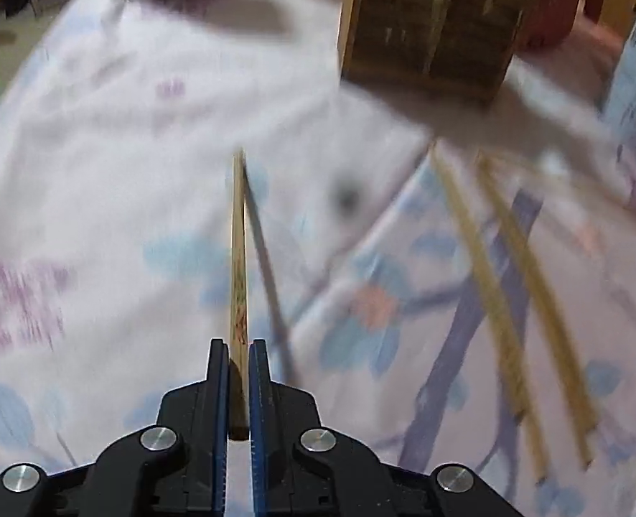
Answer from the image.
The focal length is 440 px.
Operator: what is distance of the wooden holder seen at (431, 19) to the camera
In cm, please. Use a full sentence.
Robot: The wooden holder seen at (431, 19) appears at a camera distance of 29.7 cm.
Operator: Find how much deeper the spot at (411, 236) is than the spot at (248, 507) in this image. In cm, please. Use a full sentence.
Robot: The additional distance from the camera to the spot at (411, 236), beyond the spot at (248, 507), is 10.0 cm.
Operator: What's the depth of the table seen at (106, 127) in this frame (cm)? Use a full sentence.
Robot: The camera sees the table seen at (106, 127) at a depth of 27.9 cm.
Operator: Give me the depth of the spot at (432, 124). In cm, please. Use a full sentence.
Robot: The camera is separated from the spot at (432, 124) by 34.0 cm.
